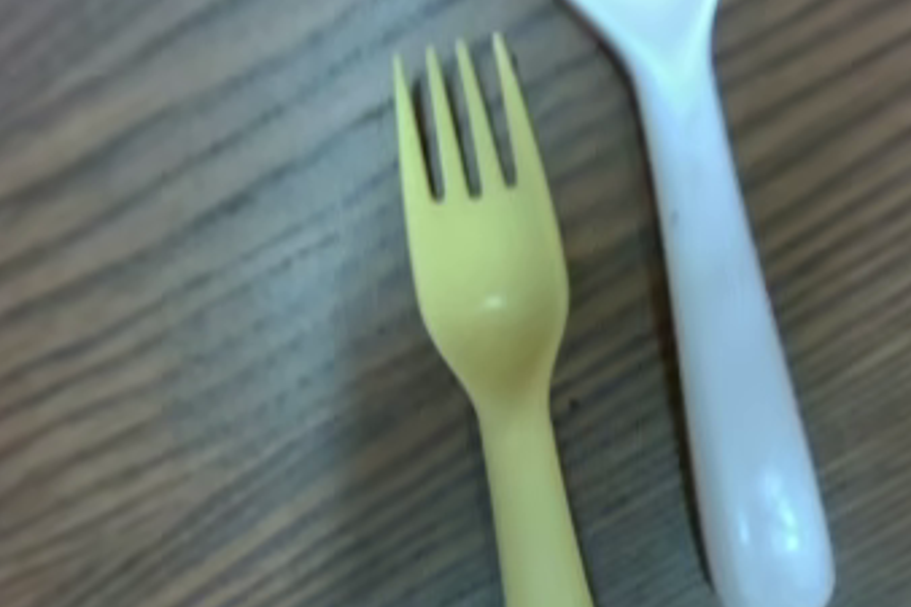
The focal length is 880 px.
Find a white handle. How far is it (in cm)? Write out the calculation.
Position in the image: (761, 511)
Edges: (680, 354), (777, 334)
Span in the image = √((777 - 680)² + (354 - 334)²) = 99 px
Actual span ≈ 1.7 cm
Depth = focal length × actual span / span in the image = 880 × 1.7 / 99 = 15.1 cm
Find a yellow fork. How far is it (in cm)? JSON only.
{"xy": [486, 238], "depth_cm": 14.8}
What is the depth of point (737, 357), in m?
0.148
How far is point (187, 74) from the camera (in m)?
0.147
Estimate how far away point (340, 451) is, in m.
0.162
